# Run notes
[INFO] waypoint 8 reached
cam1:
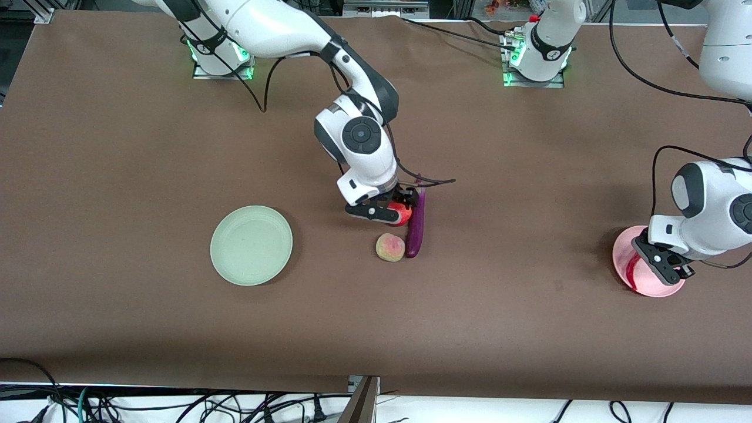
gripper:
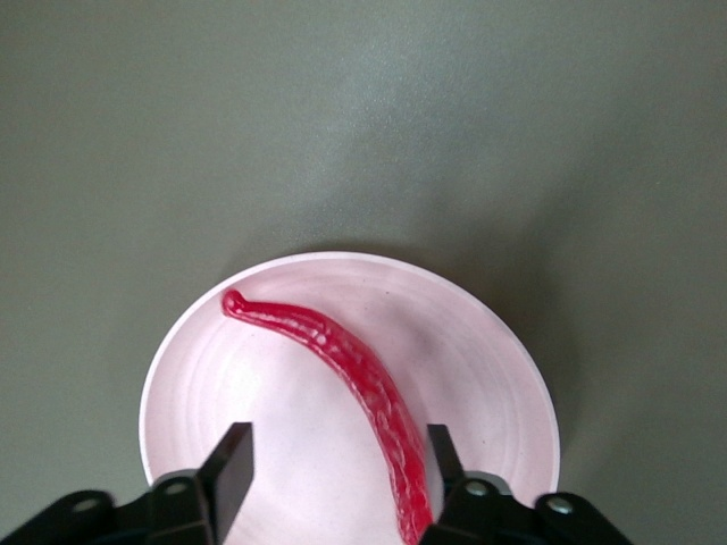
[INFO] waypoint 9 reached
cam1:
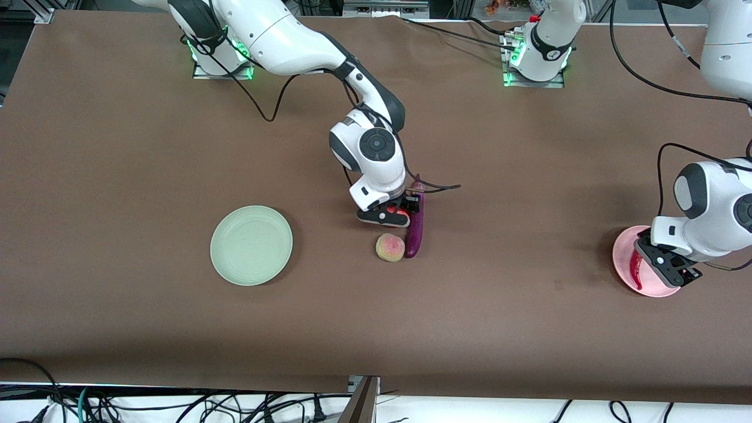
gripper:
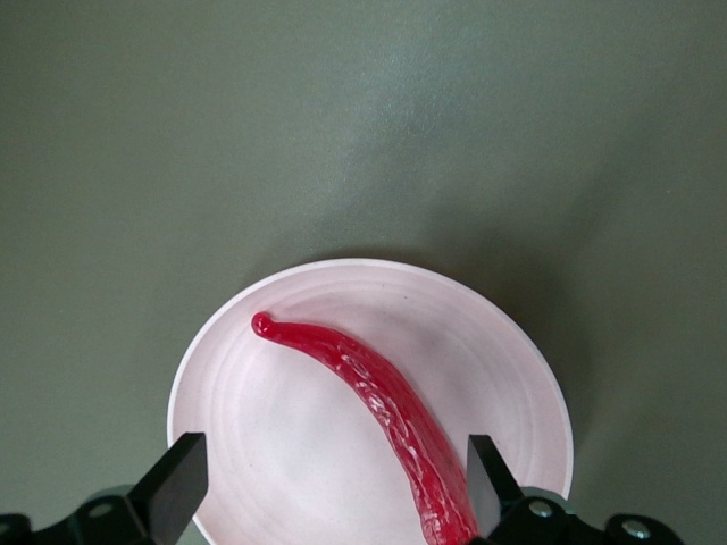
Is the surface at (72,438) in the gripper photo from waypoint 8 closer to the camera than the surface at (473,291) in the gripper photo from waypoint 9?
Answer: no
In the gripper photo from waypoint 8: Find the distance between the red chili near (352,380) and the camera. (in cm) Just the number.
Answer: 20.7
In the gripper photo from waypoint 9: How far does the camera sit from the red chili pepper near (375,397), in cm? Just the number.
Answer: 20.8
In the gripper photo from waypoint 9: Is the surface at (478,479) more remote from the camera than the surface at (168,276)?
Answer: no
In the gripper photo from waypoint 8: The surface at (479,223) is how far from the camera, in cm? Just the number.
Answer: 20.2
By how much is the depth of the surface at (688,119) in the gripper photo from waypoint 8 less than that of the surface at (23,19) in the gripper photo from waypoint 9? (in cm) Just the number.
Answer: 3.1
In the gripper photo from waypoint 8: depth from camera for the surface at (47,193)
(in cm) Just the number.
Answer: 22.0
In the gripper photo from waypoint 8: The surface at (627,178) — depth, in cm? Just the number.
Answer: 19.2
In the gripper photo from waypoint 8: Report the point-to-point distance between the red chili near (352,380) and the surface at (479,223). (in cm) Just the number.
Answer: 9.4
